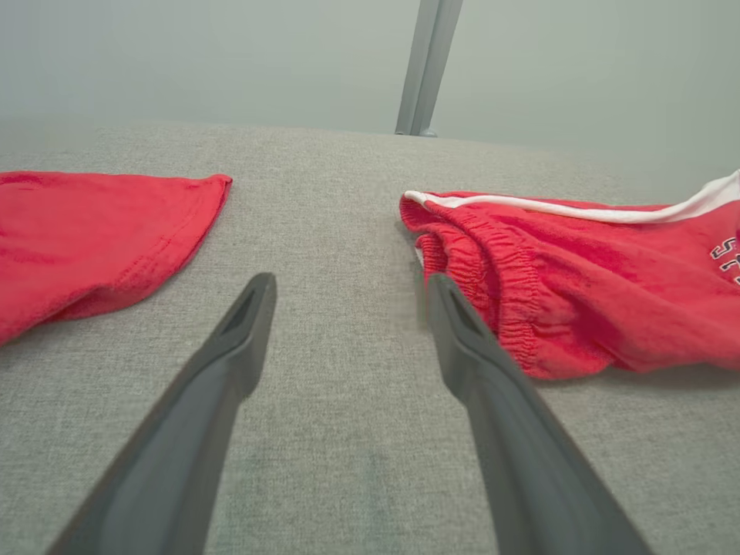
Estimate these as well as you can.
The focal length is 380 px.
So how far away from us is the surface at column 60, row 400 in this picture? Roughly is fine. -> 0.14 metres
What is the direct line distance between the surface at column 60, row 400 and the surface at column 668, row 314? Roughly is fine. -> 0.27 metres
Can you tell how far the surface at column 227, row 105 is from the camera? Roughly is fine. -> 0.60 metres
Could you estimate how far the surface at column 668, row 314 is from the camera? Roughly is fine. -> 0.18 metres
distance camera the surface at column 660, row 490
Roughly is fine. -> 0.17 metres
